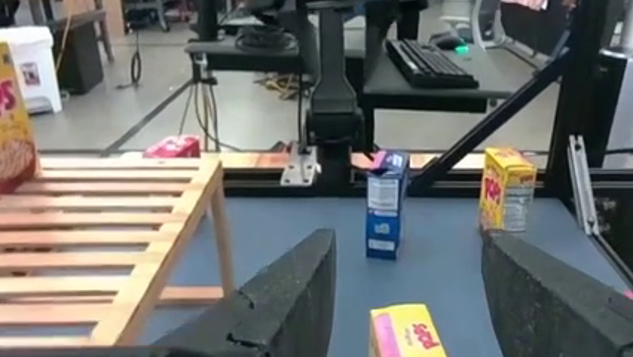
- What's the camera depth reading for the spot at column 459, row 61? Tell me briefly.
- Its depth is about 1.32 m.
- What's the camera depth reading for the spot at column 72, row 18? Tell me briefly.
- Its depth is about 4.10 m.
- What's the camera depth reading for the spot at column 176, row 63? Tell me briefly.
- Its depth is about 4.95 m.
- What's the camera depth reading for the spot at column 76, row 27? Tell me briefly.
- Its depth is about 4.13 m.
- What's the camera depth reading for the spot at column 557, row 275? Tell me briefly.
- Its depth is about 0.08 m.
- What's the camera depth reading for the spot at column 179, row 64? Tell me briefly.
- Its depth is about 4.90 m.
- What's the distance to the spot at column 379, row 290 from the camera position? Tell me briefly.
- It's roughly 0.56 m from the lens.
